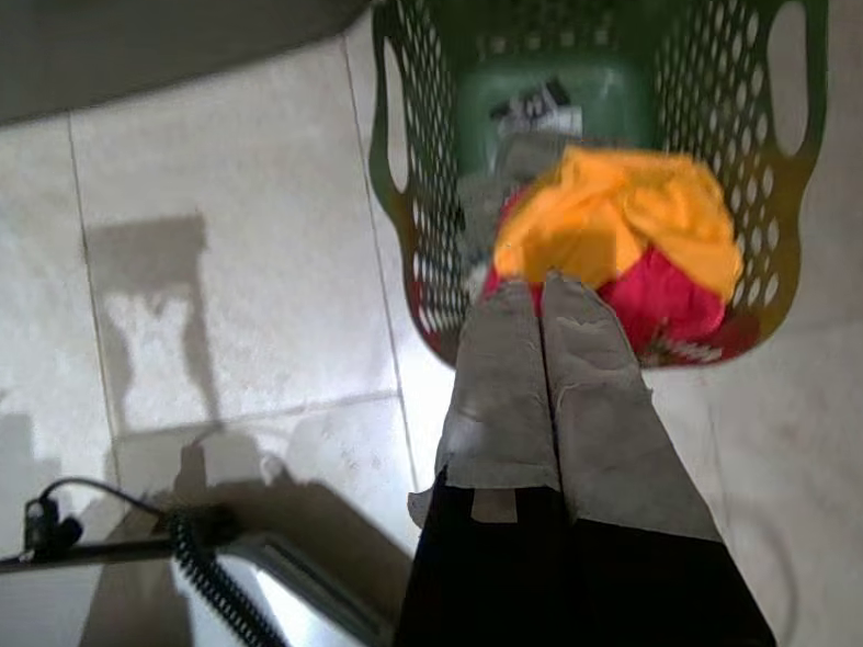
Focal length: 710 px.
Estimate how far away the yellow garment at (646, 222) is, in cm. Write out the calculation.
Physical span ≈ 18.5 cm
Edges: (513, 210), (731, 230)
Span in pixels = sqrt((731 - 513)^2 + (230 - 210)^2) = 219 px
Distance from the camera = focal length * physical span / span in pixels = 710 * 18.5 / 219 = 60.0 cm
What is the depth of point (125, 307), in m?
0.823
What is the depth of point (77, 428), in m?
0.815
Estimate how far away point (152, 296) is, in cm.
82.3
